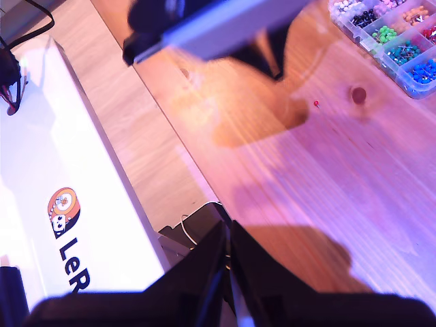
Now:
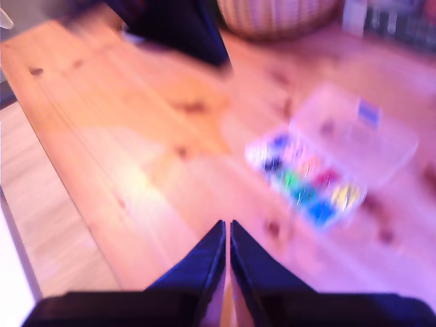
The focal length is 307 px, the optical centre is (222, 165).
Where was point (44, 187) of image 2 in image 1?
[111, 82]
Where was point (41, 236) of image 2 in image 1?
[114, 127]
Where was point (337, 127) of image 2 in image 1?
out of view
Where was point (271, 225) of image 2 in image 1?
[356, 91]
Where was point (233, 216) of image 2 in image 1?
[311, 83]
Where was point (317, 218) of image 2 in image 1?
[417, 79]
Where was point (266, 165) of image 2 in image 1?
[356, 17]
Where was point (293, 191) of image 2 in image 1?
[389, 49]
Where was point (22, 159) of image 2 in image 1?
[87, 55]
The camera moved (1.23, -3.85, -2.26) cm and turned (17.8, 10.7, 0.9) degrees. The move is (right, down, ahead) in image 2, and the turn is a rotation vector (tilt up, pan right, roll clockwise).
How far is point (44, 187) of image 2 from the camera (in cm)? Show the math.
In image 1: (111, 82)
Lens distortion: small
Corrected for the turn = (111, 82) rotated by (-17.8, -10.7, -0.9) degrees = (45, 179)
Disparity in y = 179 - 187 = -8 px, too small to triangulate
Estimated depth: about 156.8 cm
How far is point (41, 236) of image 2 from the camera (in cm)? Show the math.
In image 1: (114, 127)
Lens distortion: small
Corrected for the turn = (114, 127) rotated by (-17.8, -10.7, -0.9) degrees = (42, 227)
Disparity in y = 227 - 236 = -9 px, too small to triangulate
Estimated depth: about 138.1 cm
